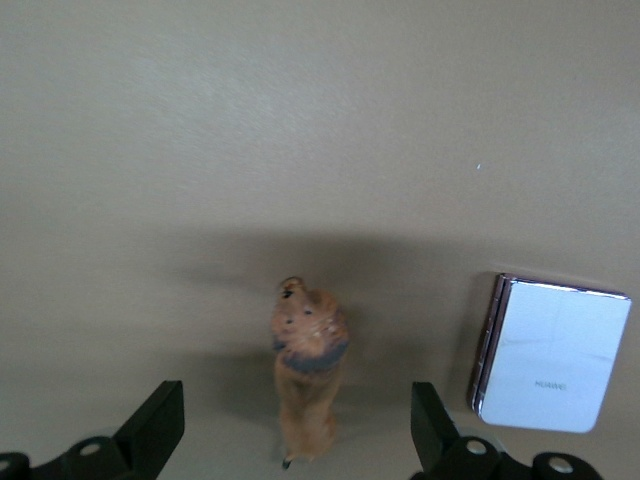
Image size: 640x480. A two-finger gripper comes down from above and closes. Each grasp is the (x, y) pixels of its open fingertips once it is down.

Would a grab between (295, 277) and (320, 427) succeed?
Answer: No

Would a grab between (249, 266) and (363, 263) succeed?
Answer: No

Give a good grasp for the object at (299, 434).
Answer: [[254, 379], [362, 375]]

